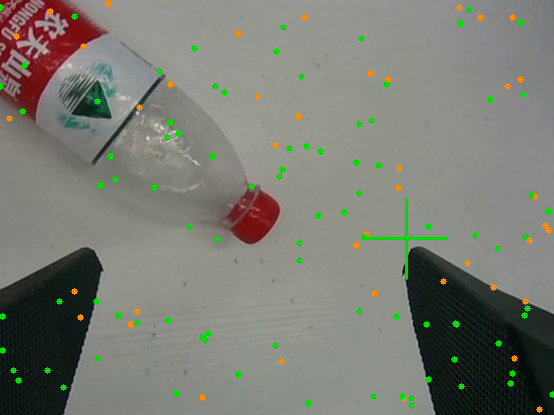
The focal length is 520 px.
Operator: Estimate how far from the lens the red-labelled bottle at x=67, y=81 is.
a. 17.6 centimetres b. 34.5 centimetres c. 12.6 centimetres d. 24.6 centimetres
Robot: d. 24.6 centimetres
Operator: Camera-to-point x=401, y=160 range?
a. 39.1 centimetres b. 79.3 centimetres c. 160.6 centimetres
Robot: a. 39.1 centimetres
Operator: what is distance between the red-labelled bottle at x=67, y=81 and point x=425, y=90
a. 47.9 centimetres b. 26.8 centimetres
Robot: b. 26.8 centimetres
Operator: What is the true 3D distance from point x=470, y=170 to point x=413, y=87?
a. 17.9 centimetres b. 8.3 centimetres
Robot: b. 8.3 centimetres
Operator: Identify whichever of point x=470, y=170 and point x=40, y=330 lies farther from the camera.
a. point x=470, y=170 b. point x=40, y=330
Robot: a. point x=470, y=170
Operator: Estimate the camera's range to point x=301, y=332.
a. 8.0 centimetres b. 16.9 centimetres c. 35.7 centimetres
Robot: c. 35.7 centimetres
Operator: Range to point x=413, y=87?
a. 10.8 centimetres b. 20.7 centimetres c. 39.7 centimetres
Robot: c. 39.7 centimetres
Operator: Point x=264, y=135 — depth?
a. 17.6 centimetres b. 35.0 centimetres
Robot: b. 35.0 centimetres
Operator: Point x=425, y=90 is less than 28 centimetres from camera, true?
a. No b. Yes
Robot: a. No
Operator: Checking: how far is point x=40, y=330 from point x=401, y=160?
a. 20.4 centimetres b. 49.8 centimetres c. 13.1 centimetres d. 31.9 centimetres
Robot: d. 31.9 centimetres
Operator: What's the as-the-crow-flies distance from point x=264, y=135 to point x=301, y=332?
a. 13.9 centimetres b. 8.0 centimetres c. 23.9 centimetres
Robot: a. 13.9 centimetres
